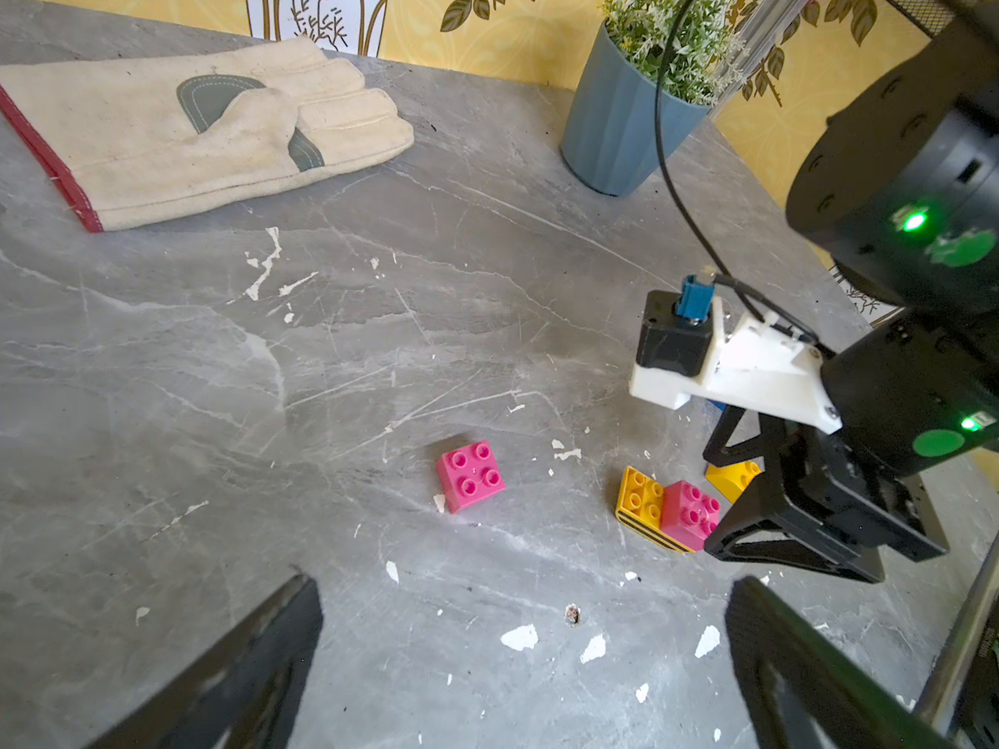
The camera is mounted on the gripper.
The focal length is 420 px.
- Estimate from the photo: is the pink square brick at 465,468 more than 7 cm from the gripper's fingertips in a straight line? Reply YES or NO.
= YES
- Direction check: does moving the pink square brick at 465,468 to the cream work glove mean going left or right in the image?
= left
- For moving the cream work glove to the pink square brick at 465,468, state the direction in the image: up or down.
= down
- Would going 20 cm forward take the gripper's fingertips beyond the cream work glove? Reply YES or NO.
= NO
